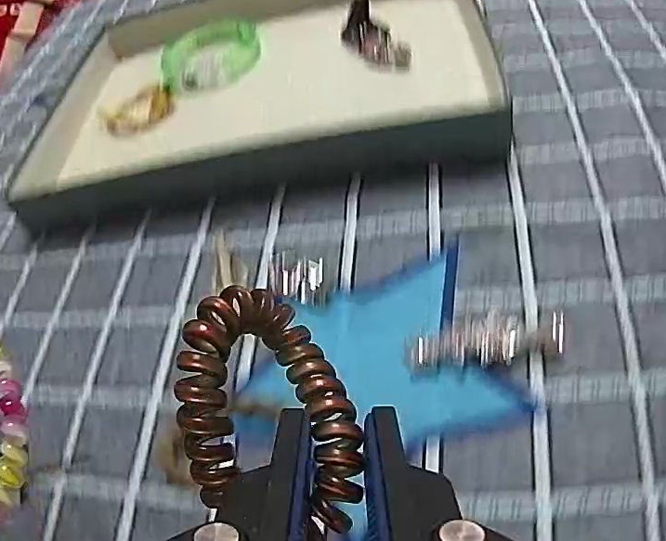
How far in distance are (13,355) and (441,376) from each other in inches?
8.63

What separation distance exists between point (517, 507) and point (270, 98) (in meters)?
0.272

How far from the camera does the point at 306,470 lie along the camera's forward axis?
0.097 m

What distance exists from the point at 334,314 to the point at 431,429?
66mm

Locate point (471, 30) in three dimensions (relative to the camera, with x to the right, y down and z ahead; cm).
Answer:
(8.9, -15.5, 33.7)

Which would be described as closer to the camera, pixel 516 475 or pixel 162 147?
pixel 516 475

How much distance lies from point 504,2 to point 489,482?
33.7cm

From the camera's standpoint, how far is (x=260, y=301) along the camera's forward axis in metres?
0.133

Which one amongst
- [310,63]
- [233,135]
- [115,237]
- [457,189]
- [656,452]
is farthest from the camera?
[310,63]

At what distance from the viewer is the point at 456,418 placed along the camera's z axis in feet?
0.660

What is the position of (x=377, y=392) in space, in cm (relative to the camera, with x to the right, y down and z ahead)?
(1.7, 4.7, 21.5)

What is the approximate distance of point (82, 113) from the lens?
39.0cm

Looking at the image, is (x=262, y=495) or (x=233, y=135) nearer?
(x=262, y=495)

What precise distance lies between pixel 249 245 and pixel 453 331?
0.362ft

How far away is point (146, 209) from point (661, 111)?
0.295 meters

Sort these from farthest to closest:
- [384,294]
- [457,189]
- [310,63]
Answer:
[310,63], [457,189], [384,294]

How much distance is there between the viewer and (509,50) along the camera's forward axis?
33.4 centimetres

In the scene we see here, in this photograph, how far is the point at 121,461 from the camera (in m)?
0.219

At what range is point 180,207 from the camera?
0.305m

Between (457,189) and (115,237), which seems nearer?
(457,189)

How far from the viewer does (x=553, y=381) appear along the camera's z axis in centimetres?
20.1

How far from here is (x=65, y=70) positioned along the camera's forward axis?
18.74 inches

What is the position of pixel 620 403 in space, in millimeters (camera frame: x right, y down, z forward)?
(106, 49, 188)
